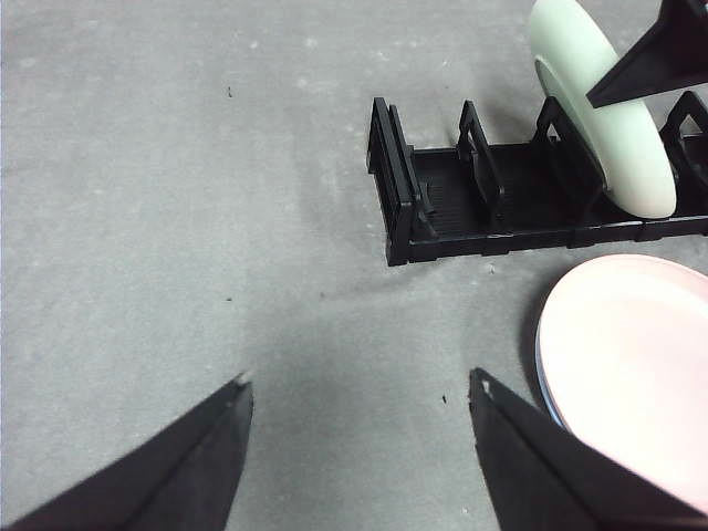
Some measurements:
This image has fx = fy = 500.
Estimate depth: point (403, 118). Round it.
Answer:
Around 52 cm
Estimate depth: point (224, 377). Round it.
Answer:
Around 36 cm
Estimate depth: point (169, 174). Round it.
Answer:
Around 46 cm
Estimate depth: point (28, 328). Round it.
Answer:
Around 37 cm
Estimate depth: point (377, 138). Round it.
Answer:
Around 42 cm
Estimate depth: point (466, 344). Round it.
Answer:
Around 38 cm
